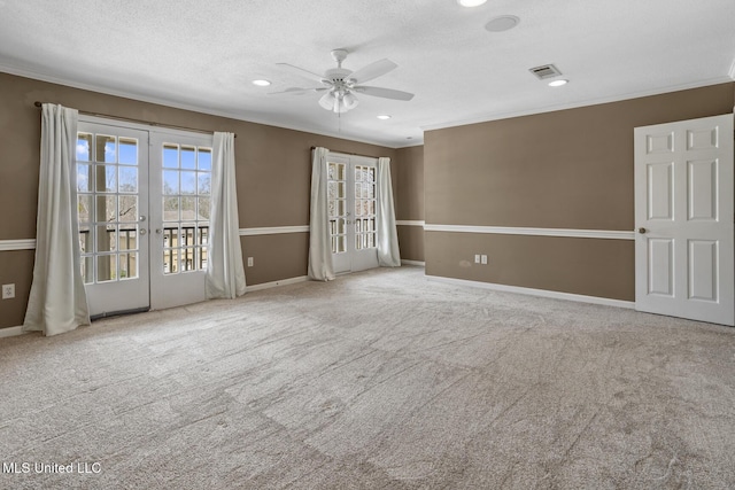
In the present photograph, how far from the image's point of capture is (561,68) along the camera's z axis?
3713mm

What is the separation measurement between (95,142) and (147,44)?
5.35 ft

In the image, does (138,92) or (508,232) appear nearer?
(138,92)

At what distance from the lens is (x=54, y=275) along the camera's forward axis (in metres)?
3.74

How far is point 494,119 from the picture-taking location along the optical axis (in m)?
5.57

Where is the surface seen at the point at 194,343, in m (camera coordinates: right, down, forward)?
(-1.50, 0.86, 3.42)

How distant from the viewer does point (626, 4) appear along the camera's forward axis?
8.40 feet

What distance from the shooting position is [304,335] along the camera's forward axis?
361cm

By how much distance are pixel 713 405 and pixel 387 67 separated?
3.00 meters

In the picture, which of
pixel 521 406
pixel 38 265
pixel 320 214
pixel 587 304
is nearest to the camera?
pixel 521 406

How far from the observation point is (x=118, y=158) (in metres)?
4.33

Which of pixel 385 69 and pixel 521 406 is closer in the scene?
pixel 521 406

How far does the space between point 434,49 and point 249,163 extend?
3241 millimetres

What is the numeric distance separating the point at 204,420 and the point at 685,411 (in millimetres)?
2699

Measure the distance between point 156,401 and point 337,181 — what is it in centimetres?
516

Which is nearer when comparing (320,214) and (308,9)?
(308,9)

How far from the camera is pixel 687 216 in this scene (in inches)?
158

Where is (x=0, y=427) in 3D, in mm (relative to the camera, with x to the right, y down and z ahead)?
(-1967, 979, 2109)

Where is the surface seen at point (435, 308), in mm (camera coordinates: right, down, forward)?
(801, 741, 4613)

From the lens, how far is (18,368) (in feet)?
9.46

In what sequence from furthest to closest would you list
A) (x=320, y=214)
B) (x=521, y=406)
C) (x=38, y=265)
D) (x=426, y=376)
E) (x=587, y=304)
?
(x=320, y=214), (x=587, y=304), (x=38, y=265), (x=426, y=376), (x=521, y=406)

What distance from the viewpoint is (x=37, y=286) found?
12.2 feet

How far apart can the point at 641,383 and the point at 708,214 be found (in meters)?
2.40
